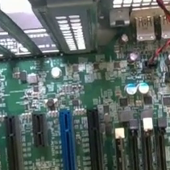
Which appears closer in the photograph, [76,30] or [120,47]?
[76,30]

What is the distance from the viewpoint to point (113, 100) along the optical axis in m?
0.24

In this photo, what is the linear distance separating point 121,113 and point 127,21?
0.221 feet

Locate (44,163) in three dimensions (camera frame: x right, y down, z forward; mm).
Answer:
(-31, 60, 240)

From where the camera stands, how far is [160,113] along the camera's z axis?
23.8 cm

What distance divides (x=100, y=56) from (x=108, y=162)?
8.2 cm

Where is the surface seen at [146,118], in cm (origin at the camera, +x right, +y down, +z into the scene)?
(4.4, 2.4, 22.2)

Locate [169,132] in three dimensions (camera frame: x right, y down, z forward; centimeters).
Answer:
(6.5, 3.6, 23.8)

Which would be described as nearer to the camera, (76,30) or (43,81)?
(76,30)

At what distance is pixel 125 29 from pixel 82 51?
3.7 cm

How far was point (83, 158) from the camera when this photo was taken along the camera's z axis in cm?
23.9

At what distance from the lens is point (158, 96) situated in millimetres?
241

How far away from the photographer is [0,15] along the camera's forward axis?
14.8 centimetres

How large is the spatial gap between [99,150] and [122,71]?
63mm

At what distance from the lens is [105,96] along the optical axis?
24.3 cm

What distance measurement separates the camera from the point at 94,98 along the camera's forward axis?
243mm

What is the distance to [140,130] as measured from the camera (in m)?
0.24

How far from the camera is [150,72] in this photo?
0.796 feet

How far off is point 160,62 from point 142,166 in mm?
81

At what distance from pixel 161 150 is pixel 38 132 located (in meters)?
0.09
